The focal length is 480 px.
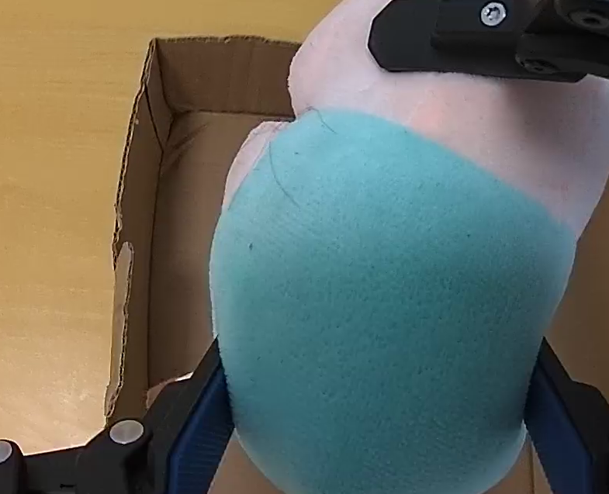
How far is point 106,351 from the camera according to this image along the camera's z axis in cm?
28.7

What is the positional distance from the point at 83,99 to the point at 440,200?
12.73 inches

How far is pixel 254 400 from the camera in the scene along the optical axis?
0.357 ft

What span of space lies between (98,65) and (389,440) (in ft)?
1.15

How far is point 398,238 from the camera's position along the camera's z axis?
89 mm

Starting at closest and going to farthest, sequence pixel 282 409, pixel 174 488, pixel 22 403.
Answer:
1. pixel 174 488
2. pixel 282 409
3. pixel 22 403

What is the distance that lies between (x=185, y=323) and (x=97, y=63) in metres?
0.21

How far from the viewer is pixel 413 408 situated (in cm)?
9.8

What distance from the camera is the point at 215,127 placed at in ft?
1.08

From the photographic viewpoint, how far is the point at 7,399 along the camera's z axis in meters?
0.26

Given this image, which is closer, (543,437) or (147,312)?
(543,437)

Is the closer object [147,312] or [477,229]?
[477,229]

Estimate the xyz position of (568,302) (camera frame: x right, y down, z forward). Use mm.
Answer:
(214, 50, 350)

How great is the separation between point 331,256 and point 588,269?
0.36m

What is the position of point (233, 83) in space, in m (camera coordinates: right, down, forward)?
(-0.049, -0.108, 0.305)

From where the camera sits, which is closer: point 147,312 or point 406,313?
point 406,313

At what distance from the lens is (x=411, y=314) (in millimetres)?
91

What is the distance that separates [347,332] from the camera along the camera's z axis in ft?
0.31

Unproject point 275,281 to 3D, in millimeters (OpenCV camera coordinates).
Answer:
(-6, 7, 98)

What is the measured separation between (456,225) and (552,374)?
1.73 inches

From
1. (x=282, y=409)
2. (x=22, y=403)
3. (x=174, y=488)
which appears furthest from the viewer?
(x=22, y=403)

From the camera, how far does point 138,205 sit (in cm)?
26.4

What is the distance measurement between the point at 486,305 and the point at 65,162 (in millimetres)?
310
